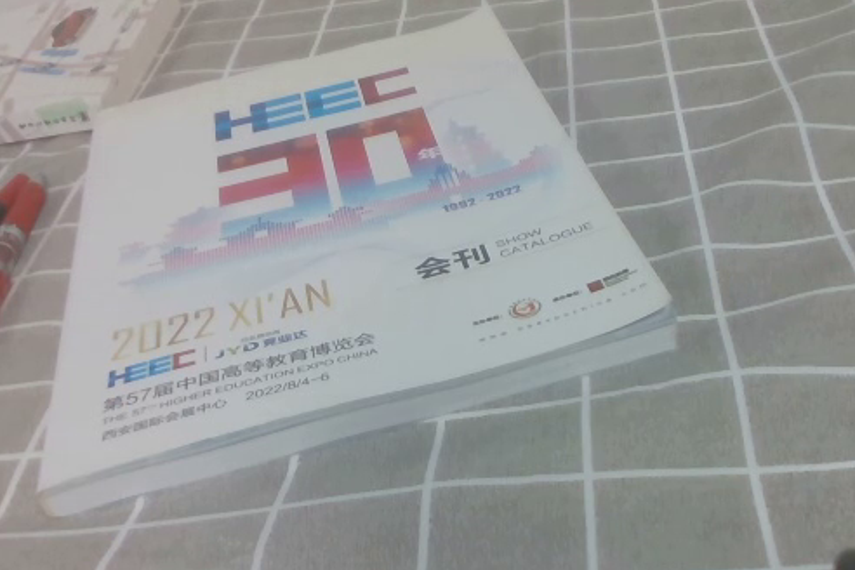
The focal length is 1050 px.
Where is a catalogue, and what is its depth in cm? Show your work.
Position in the image: (332, 235)
Endpoints: (65, 320), (591, 176)
Size in pixels = √((591 − 65)² + (320 − 176)²) = 545 px
Real size ≈ 20.2 cm
Distance from the camera = focal length × real size ÷ size in pixels = 1050 × 20.2 ÷ 545 = 38.9 cm
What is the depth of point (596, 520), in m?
0.289
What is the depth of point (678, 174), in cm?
41.1
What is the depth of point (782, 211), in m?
0.381
